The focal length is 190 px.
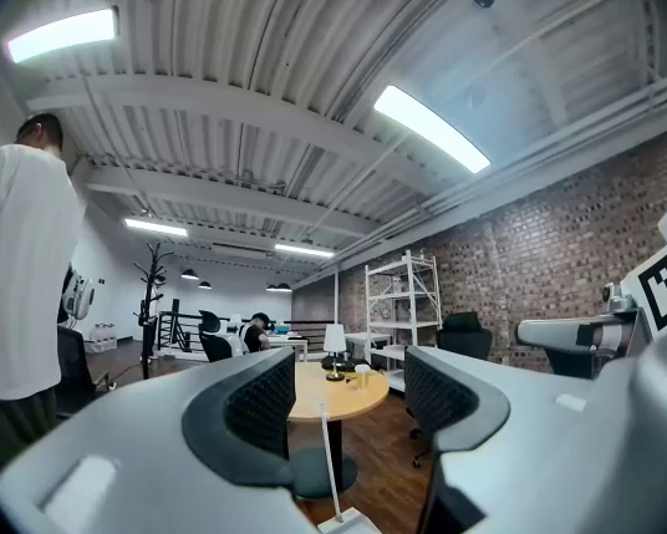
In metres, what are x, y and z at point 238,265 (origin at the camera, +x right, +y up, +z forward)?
(-2.748, 0.024, 5.137)

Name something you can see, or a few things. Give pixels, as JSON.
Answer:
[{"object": "dustpan", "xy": [351, 530]}]

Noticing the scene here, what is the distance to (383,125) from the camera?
1.513 m

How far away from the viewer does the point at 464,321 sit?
1335 mm

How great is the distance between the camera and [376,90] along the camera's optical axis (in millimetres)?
1165

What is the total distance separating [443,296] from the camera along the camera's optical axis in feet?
7.660

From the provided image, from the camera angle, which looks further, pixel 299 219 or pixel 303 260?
pixel 303 260

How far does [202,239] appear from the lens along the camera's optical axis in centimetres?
376.7

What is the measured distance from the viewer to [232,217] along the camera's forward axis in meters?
3.393

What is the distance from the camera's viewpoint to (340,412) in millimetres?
717

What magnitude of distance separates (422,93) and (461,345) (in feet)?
7.048

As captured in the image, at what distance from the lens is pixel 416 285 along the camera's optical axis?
2767 millimetres

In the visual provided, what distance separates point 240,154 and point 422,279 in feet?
9.813

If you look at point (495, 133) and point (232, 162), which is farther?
point (232, 162)

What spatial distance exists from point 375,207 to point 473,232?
5.251ft

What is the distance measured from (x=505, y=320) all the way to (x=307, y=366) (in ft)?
6.940

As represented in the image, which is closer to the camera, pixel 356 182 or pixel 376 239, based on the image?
pixel 356 182

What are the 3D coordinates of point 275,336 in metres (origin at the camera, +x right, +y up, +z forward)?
(-0.977, -1.172, 3.008)
